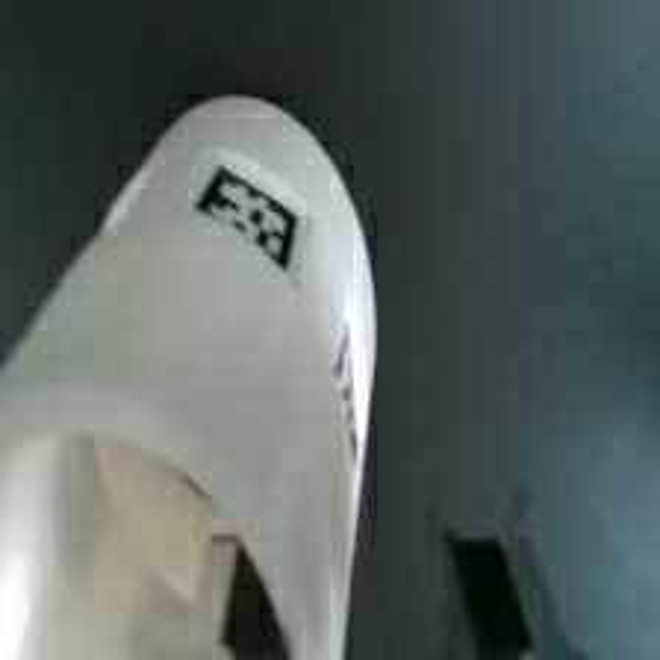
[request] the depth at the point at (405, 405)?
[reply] 0.166 m
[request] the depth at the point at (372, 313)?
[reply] 0.152 m
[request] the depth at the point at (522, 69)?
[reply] 0.147 m
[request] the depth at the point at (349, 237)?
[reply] 0.139 m
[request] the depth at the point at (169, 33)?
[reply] 0.147 m
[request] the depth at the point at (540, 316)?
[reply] 0.160 m
